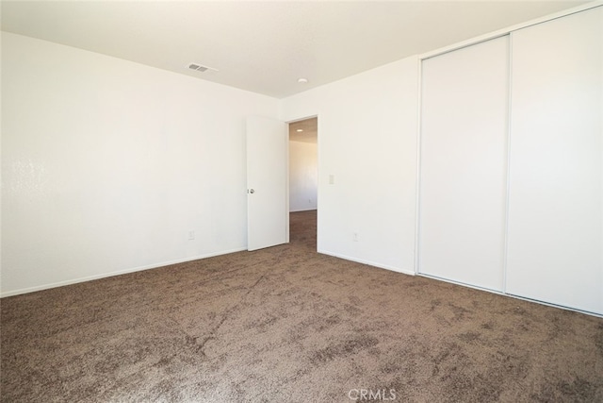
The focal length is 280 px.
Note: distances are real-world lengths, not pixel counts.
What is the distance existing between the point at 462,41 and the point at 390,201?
6.19 feet

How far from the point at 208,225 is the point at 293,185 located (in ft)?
18.9

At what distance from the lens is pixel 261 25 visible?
102 inches

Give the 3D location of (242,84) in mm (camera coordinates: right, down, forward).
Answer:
(-896, -1777, 4289)

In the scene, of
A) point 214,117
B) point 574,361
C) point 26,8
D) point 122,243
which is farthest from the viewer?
point 214,117

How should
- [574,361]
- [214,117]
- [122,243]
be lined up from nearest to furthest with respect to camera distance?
1. [574,361]
2. [122,243]
3. [214,117]

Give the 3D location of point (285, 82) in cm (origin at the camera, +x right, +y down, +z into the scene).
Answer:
(-23, -176, 417)

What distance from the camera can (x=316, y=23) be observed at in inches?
102

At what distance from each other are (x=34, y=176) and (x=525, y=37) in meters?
5.02

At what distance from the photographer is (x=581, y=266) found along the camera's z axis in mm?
2424

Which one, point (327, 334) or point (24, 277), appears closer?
point (327, 334)

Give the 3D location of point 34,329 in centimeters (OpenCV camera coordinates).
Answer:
(-208, 100, 219)

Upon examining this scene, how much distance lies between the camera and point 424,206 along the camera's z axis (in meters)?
3.39

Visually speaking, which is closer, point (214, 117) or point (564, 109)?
point (564, 109)

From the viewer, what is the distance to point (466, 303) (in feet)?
8.68

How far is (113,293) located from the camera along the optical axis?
115 inches

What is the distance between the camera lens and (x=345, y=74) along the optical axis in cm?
386

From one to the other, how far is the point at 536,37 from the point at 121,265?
16.4 feet

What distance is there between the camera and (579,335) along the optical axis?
6.82 ft

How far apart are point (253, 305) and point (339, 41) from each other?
2.77m

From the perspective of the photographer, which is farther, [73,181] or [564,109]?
[73,181]

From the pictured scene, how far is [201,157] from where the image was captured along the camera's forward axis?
4.16 m

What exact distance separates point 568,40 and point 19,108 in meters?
5.16
